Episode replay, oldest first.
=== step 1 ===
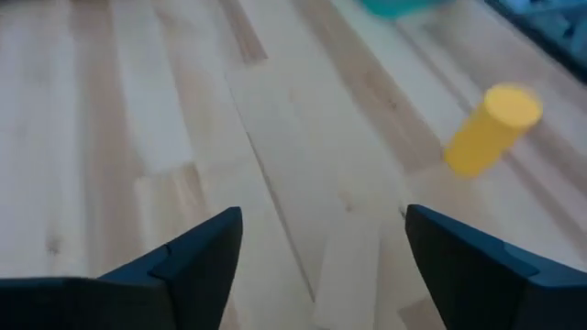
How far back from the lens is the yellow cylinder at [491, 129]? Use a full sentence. Along the camera's viewing axis, the yellow cylinder at [491, 129] is 16.7 cm out.
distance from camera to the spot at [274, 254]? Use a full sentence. Along the camera's viewing axis, the spot at [274, 254] is 18.8 cm out.
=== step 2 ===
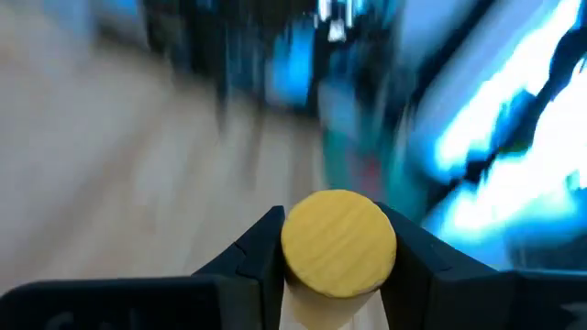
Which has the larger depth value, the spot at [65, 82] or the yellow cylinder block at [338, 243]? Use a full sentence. Given the spot at [65, 82] and the yellow cylinder block at [338, 243], the farther one from the lens is the spot at [65, 82].
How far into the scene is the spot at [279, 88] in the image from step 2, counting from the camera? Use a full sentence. In camera coordinates, the spot at [279, 88] in the image from step 2 has a depth of 54.7 cm.
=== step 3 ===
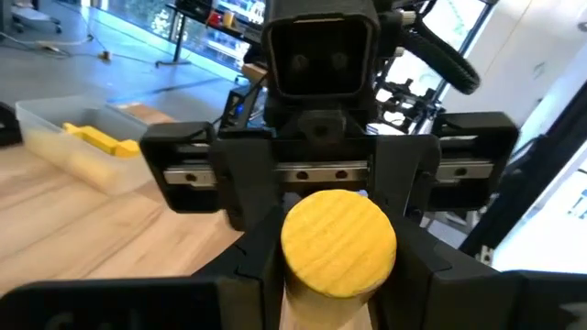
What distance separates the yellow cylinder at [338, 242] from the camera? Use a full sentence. In camera coordinates, the yellow cylinder at [338, 242] has a depth of 7.7 cm.
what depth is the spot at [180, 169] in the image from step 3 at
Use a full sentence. The distance from the camera to the spot at [180, 169] in the image from step 3 is 15.9 cm.
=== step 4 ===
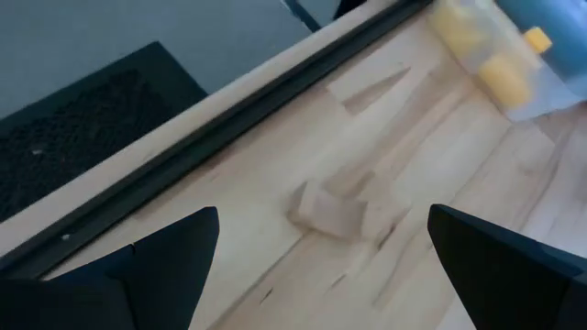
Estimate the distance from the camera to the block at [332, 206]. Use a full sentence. The block at [332, 206] appears at a camera distance of 25.5 cm.
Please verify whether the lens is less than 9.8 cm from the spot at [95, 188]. no
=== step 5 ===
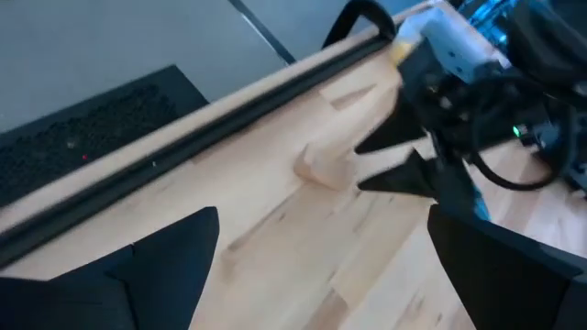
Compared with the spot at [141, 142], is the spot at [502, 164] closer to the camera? no
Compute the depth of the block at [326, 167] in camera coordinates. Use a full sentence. From the lens, the block at [326, 167] is about 36.8 cm away.
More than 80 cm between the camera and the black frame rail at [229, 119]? no
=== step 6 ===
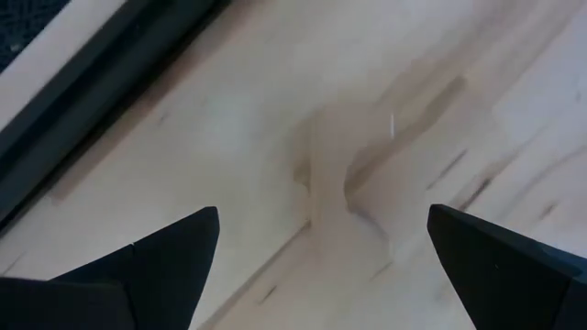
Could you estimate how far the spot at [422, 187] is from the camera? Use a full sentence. The z-distance from the camera to the spot at [422, 187] is 14.4 cm.
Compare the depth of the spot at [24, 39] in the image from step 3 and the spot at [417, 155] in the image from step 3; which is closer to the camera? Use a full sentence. The nearer to the camera, of the spot at [24, 39] in the image from step 3 and the spot at [417, 155] in the image from step 3, is the spot at [417, 155] in the image from step 3.
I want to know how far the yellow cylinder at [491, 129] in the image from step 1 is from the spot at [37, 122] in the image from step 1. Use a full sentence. The distance from the yellow cylinder at [491, 129] in the image from step 1 to the spot at [37, 122] in the image from step 1 is 34.0 cm.
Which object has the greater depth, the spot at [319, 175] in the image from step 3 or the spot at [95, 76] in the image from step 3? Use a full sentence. Between the spot at [319, 175] in the image from step 3 and the spot at [95, 76] in the image from step 3, the more distant from the lens is the spot at [95, 76] in the image from step 3.
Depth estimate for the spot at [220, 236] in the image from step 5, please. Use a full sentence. From the lens, the spot at [220, 236] in the image from step 5 is about 29.0 cm away.
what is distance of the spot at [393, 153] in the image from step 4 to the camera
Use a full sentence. The image puts the spot at [393, 153] in the image from step 4 at a depth of 28.8 cm.
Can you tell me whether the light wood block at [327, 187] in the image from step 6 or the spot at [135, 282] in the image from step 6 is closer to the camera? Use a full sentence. For the light wood block at [327, 187] in the image from step 6 versus the spot at [135, 282] in the image from step 6, closer to the camera is the spot at [135, 282] in the image from step 6.
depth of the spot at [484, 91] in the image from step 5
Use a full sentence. From where the picture was taken, the spot at [484, 91] in the image from step 5 is about 20.4 cm away.
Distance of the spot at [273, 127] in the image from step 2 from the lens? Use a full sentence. The camera depth at the spot at [273, 127] in the image from step 2 is 48.9 cm.
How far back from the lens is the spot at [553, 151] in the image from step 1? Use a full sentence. The distance from the camera to the spot at [553, 151] in the image from step 1 is 21.7 cm.
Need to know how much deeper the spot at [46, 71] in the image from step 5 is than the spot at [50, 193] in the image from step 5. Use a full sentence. The spot at [46, 71] in the image from step 5 is more remote from the camera than the spot at [50, 193] in the image from step 5 by 87.6 cm.
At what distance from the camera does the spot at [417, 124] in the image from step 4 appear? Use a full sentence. The range from the camera to the spot at [417, 124] in the image from step 4 is 30.7 cm.
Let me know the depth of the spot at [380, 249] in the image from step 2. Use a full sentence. The z-distance from the camera to the spot at [380, 249] in the image from step 2 is 7.6 cm.
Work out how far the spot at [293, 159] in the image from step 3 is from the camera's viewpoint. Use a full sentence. As far as I can tell, the spot at [293, 159] in the image from step 3 is 15.6 cm from the camera.
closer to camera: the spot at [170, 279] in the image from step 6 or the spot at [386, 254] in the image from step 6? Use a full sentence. In the depth comparison of the spot at [170, 279] in the image from step 6 and the spot at [386, 254] in the image from step 6, the closer one is the spot at [170, 279] in the image from step 6.
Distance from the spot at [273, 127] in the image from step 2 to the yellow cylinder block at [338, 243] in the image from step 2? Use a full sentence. Measured point to point, the yellow cylinder block at [338, 243] in the image from step 2 and the spot at [273, 127] in the image from step 2 are 42.5 cm apart.
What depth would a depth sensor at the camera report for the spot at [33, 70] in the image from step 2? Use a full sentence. Measured from the camera, the spot at [33, 70] in the image from step 2 is 34.6 cm away.
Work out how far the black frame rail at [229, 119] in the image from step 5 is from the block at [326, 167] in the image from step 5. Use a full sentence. Taking depth into account, the black frame rail at [229, 119] in the image from step 5 and the block at [326, 167] in the image from step 5 are 12.9 cm apart.
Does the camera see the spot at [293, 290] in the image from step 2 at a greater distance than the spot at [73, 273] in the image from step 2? no
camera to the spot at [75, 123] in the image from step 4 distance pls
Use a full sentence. The spot at [75, 123] in the image from step 4 lies at roughly 47.7 cm from the camera.
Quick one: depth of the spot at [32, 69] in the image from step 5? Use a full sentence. Seen from the camera, the spot at [32, 69] in the image from step 5 lies at a depth of 111.1 cm.
